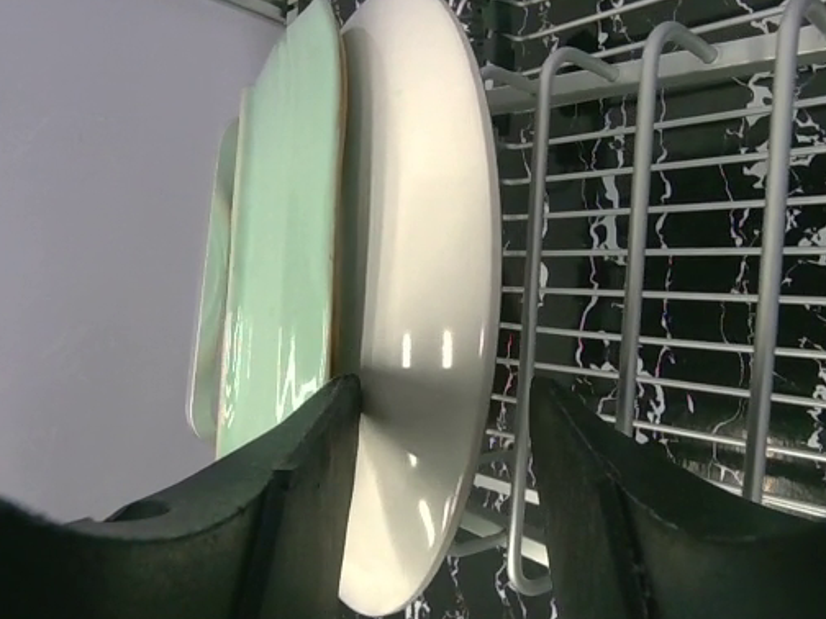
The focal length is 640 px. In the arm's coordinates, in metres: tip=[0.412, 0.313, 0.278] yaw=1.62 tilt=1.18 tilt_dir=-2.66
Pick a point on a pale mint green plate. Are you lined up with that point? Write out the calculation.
Pale mint green plate: at (289, 148)
Going straight down, the gripper lands at: (443, 390)
Offset right in the picture ≈ -0.034 m
Offset up in the picture ≈ 0.062 m
Picture right, in the arm's axes = (cos(yaw), sin(yaw)) = (cos(1.62), sin(1.62)) = (-0.049, 0.999)
Picture up, in the arm's axes = (-sin(yaw), cos(yaw)) = (-0.999, -0.049)
Move = offset right × picture right + offset up × picture up = -0.034 × (-0.049, 0.999) + 0.062 × (-0.999, -0.049) = (-0.060, -0.037) m
New position = tip + move = (0.412, 0.313) + (-0.060, -0.037) = (0.352, 0.276) m
Length of the move = √((-0.060)² + (-0.037)²) = 0.070 m
Lined up (within 0.02 m)? 0.070 ≥ 0.02, so no
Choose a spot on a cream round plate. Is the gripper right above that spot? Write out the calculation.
Cream round plate: at (420, 251)
Going straight down, the gripper lands at: (443, 390)
Offset right in the picture ≈ 0.003 m
Offset up in the picture ≈ 0.030 m
Picture right, in the arm's axes = (cos(yaw), sin(yaw)) = (cos(1.62), sin(1.62)) = (-0.049, 0.999)
Picture up, in the arm's axes = (-sin(yaw), cos(yaw)) = (-0.999, -0.049)
Move = offset right × picture right + offset up × picture up = 0.003 × (-0.049, 0.999) + 0.030 × (-0.999, -0.049) = (-0.030, 0.002) m
New position = tip + move = (0.412, 0.313) + (-0.030, 0.002) = (0.382, 0.315) m
Length of the move = √((-0.030)² + 0.002²) = 0.030 m
Lined up (within 0.02 m)? 0.030 ≥ 0.02, so no
